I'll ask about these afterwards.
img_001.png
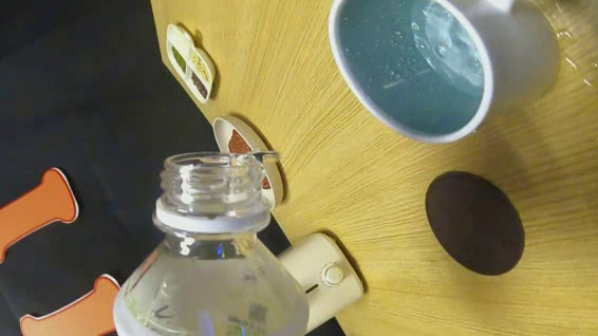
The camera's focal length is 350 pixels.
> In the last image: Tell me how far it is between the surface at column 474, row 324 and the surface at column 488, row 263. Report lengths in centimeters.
10.5
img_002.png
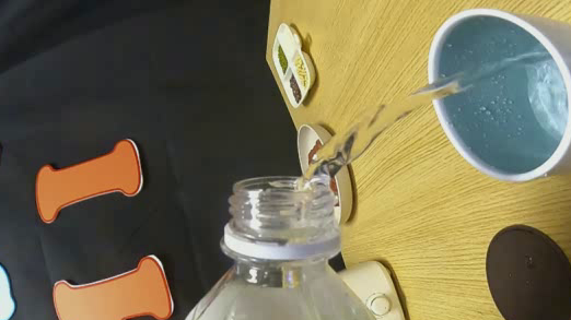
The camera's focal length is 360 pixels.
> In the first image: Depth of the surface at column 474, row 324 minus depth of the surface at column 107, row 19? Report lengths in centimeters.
-56.4
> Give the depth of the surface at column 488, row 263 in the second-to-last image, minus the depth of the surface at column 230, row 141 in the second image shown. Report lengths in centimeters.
-55.8
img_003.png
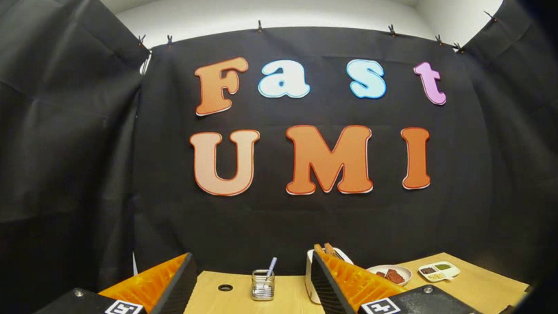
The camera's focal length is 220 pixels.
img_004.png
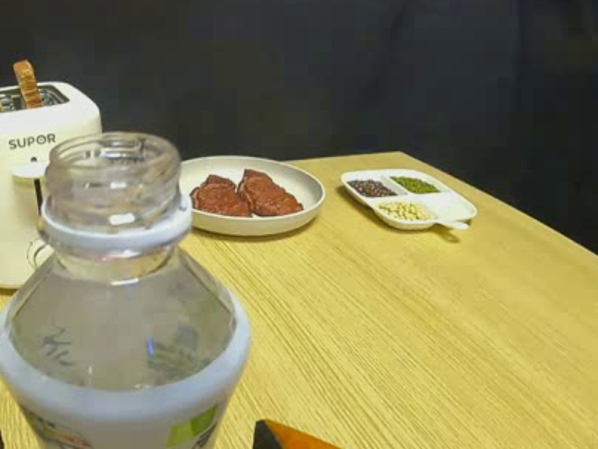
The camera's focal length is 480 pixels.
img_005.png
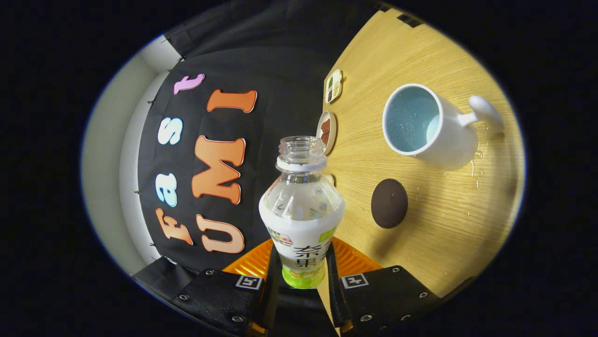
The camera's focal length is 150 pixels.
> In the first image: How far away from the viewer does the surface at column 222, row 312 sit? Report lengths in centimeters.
7.4
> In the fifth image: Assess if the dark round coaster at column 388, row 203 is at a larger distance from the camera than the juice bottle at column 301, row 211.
Yes
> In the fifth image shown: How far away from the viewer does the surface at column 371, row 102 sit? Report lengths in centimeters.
31.4
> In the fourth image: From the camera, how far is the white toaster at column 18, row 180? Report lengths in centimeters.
29.3
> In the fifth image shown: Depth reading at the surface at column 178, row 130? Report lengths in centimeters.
66.3
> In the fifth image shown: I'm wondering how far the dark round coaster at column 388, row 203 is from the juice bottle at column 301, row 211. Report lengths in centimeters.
23.5
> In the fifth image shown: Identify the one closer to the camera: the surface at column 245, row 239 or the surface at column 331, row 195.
surface at column 331, row 195
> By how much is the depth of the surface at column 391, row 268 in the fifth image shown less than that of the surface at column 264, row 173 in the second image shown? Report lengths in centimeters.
72.8
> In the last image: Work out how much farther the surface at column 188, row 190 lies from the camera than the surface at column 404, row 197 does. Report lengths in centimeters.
47.0
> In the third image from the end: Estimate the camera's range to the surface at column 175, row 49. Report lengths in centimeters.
104.0
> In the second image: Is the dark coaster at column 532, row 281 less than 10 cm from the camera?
No
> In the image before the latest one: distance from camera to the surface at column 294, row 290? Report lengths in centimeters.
41.3
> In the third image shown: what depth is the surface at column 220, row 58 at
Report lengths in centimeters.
100.5
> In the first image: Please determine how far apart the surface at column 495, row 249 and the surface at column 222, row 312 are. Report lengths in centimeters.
26.4
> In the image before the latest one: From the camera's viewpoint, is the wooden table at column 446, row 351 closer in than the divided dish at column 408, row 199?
Yes
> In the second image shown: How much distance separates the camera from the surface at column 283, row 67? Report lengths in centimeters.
65.7
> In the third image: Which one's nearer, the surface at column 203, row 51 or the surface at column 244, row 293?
surface at column 244, row 293
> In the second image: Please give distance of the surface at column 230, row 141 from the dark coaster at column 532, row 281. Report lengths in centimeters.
70.2
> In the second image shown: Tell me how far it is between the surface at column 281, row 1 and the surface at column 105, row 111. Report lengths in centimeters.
56.2
